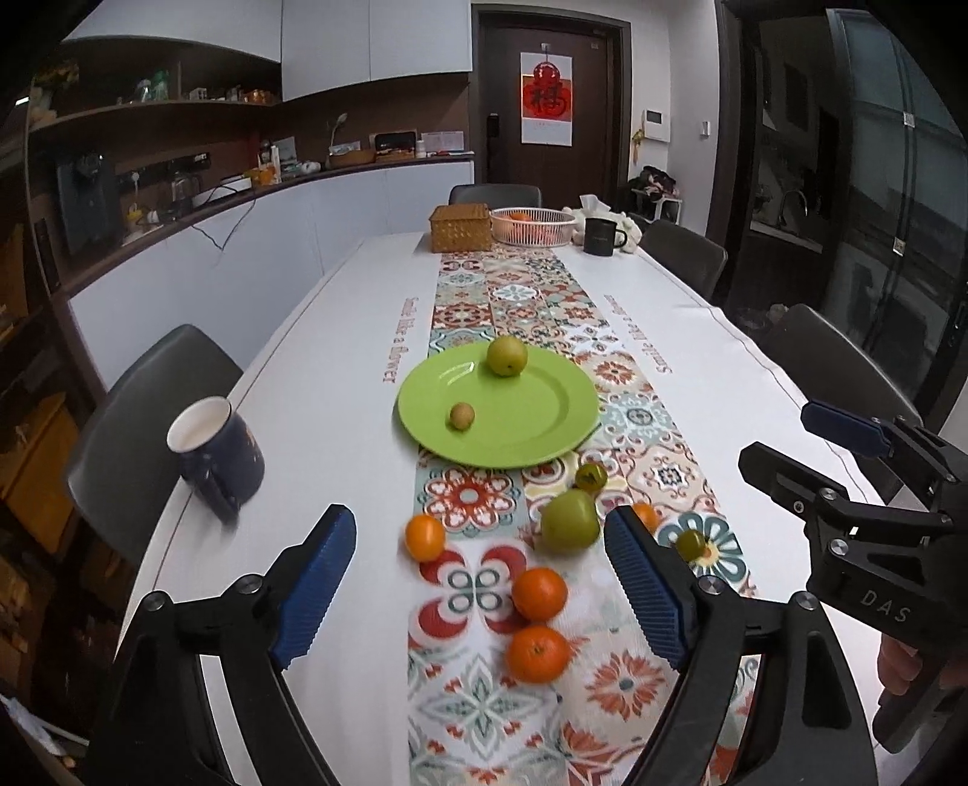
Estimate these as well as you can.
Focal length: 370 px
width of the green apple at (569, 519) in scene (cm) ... 4.2
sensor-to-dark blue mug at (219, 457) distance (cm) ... 27.4
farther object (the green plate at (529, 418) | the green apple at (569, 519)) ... green plate
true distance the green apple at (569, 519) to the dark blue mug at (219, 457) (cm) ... 30.1
